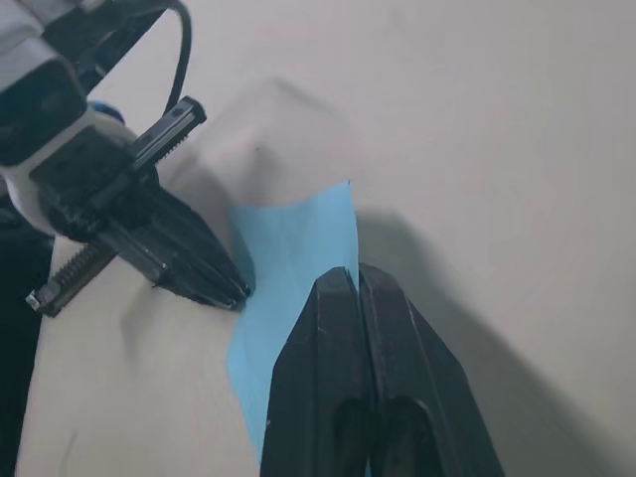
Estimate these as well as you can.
depth excess of the spot at pixel [87, 41] over the spot at pixel [374, 455]:
3.2 in
the spot at pixel [17, 152] / the spot at pixel [58, 167] distance:
0.6 in
closer: the spot at pixel [263, 184] or the spot at pixel [82, 142]:
the spot at pixel [82, 142]
true distance the spot at pixel [82, 142] to the spot at pixel [263, 184]:
3.0 in
camera depth of the spot at pixel [17, 152]:
5.5 in
3D dist the spot at pixel [131, 330] to the spot at pixel [374, 455]:
6.6 in
